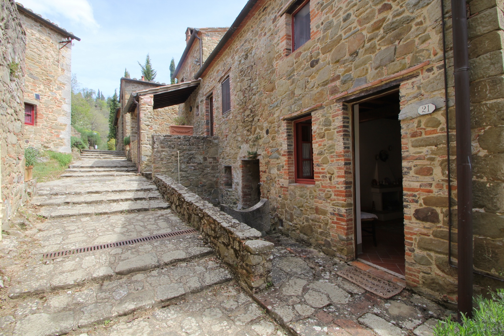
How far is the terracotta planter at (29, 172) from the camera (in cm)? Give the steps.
Edges: (29, 165), (28, 181)
True size ≈ 33.7 cm
Apparent size = √((29 - 28)² + (181 - 165)²) = 16 px
Focal length ≈ 240 px
Depth = focal length · true size / apparent size = 240 · 33.7 / 16 = 505.5 cm
